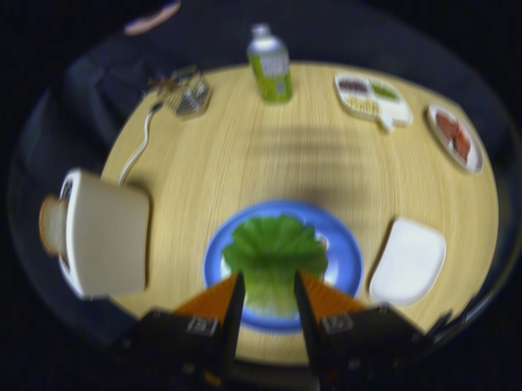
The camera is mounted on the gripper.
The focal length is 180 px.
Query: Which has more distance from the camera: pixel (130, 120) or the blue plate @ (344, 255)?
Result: pixel (130, 120)
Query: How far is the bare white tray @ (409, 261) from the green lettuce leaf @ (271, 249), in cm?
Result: 21.7 centimeters
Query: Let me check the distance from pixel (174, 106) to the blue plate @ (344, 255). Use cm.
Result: 44.1 centimeters
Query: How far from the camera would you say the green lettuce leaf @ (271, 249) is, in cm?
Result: 20.5 centimeters
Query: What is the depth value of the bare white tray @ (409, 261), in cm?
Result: 18.3 centimeters
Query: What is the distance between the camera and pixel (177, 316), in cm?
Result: 6.4 centimeters
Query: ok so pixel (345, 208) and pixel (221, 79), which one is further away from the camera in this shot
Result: pixel (221, 79)
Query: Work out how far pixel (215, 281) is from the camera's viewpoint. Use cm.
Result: 21.6 centimeters
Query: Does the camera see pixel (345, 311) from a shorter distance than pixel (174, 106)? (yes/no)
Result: yes
